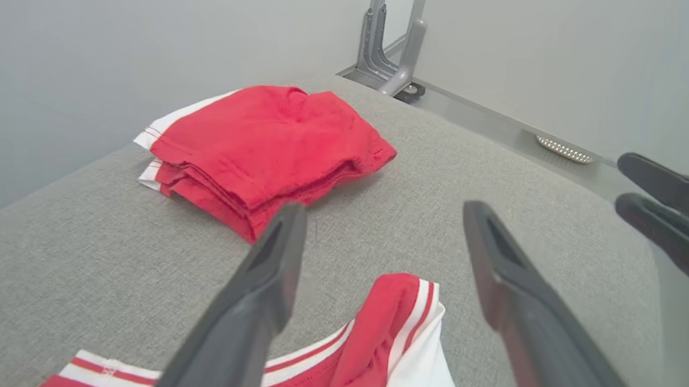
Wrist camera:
how far is point (29,112) from the pale oval grille located at (564,148) in real life
1.139 m.
Does point (314,323) fall at a range of less than 0.6 m from the camera?
Yes.
Please tell me the depth of the pale oval grille located at (564,148) as seen from the camera.
1.048 m.
depth from camera for point (400,295)
0.229 m.
what depth is point (29,112) at
0.575 m.
In this picture, how far from the camera is point (526,76)?
1.002 m.
